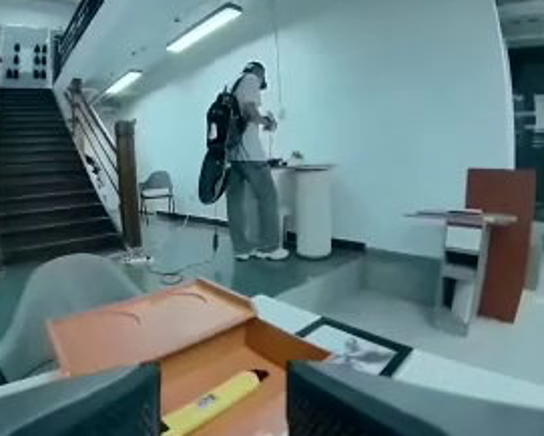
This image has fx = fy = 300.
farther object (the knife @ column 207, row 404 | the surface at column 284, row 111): the surface at column 284, row 111
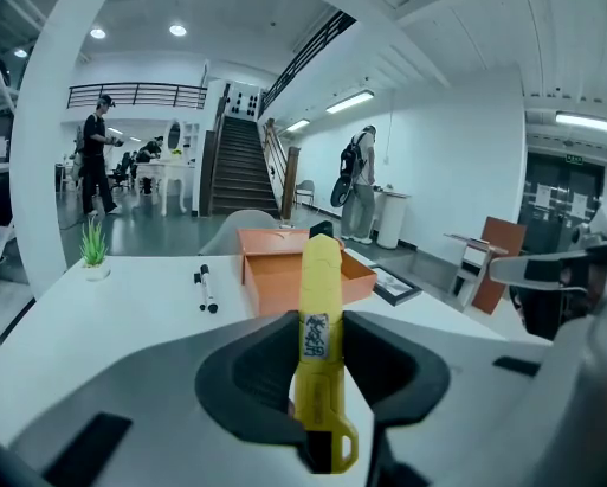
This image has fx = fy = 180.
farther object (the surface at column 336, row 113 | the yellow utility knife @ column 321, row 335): the surface at column 336, row 113
